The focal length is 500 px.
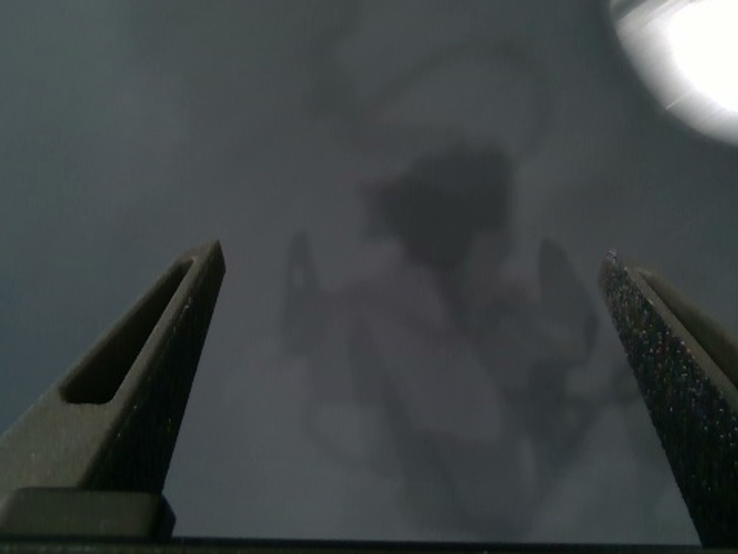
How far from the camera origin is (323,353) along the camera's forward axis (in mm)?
217

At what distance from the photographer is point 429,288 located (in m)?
0.207

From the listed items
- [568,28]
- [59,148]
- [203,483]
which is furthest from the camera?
[203,483]

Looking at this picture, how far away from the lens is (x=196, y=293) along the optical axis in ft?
0.344

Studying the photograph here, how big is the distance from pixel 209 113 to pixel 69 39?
0.209 feet

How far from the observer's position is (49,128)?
0.207m

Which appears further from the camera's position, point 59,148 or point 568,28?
point 59,148

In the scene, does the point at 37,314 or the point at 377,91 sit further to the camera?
the point at 37,314

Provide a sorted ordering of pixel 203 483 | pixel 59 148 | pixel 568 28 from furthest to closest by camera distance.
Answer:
1. pixel 203 483
2. pixel 59 148
3. pixel 568 28

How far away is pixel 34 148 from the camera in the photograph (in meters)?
0.209

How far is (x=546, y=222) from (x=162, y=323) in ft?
0.504

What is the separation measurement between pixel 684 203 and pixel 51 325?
10.76 inches

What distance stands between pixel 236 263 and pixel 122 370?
127 mm

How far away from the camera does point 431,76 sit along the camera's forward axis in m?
0.189

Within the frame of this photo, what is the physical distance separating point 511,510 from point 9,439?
210 mm

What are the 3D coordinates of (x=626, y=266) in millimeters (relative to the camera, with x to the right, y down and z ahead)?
(60, -2, 115)

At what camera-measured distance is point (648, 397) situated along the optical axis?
0.342ft

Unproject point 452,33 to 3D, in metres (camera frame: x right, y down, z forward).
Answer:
(0.031, -0.091, 0.185)

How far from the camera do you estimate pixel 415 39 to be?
187 millimetres

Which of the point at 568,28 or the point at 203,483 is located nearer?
the point at 568,28

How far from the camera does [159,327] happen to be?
0.304ft

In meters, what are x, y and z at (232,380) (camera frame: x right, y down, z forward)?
(-0.061, 0.047, 0.224)

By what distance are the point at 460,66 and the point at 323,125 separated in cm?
5.7
